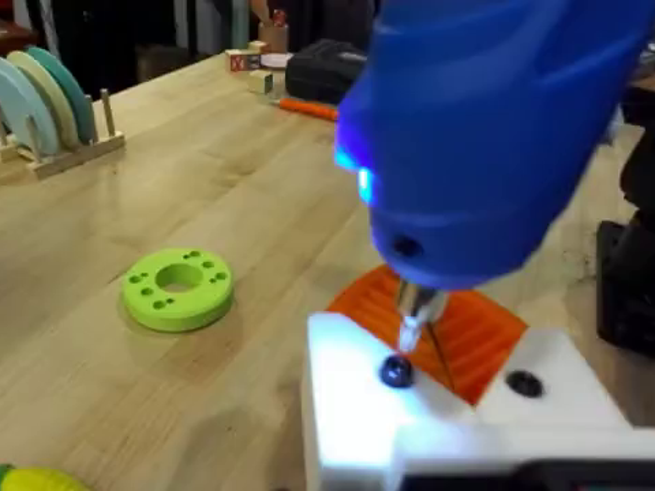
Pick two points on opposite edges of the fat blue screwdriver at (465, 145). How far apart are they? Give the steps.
Physical size ≈ 5.4 cm
Edges: (351, 91), (569, 194)
Size in the image = √((569 - 351)² + (194 - 91)²) = 241 px
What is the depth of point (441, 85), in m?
0.098
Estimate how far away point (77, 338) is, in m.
0.374
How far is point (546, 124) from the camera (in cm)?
9.7
